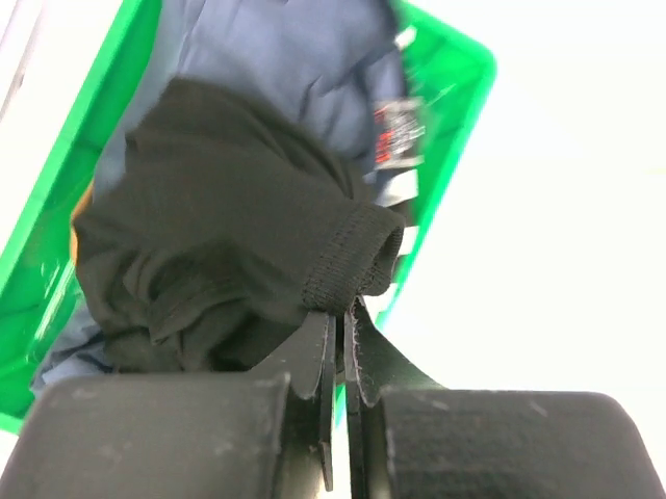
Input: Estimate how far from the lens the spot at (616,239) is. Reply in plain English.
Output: Roughly 0.373m from the viewpoint.
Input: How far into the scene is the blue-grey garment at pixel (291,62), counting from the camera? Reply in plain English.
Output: I'd estimate 0.224m.
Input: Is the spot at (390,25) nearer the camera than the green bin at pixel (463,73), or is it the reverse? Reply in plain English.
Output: The spot at (390,25).
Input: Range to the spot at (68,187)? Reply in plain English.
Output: Roughly 0.267m.
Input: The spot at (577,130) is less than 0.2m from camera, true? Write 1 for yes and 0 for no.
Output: 0
